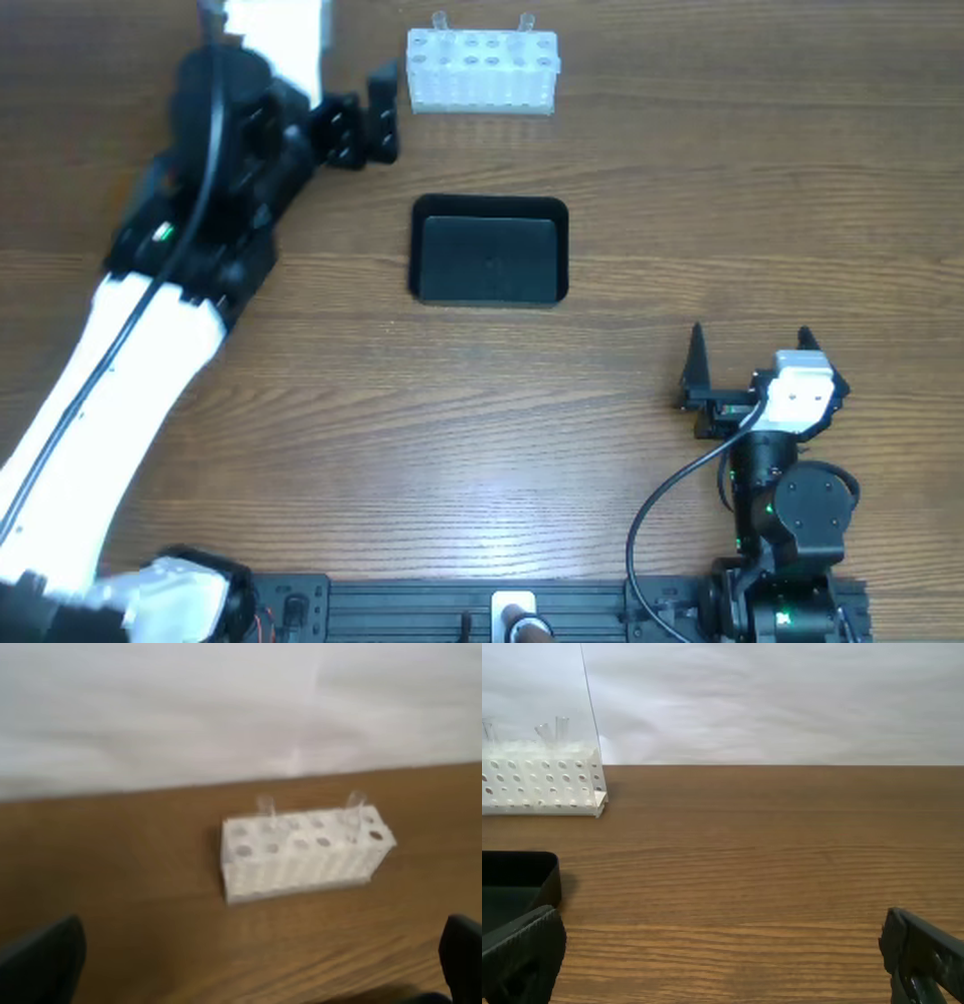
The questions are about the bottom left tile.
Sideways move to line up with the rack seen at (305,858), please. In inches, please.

About 1.2 in to the right.

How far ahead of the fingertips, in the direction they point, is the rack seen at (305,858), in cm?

Roughly 23.6 cm.

